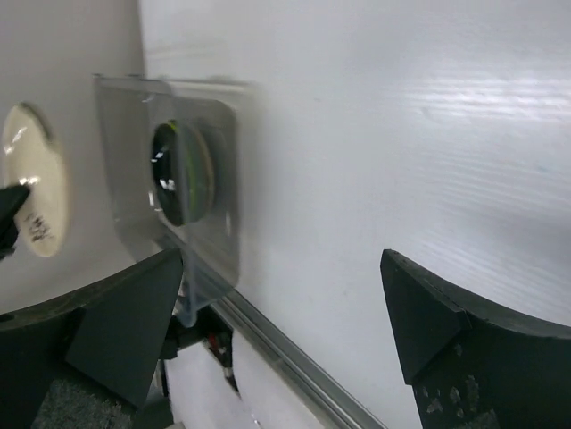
From the wrist camera view, how far is the held plate @ (36,193) from the fingertips? Reply in plain English.
Answer: Looks like 33.2 centimetres.
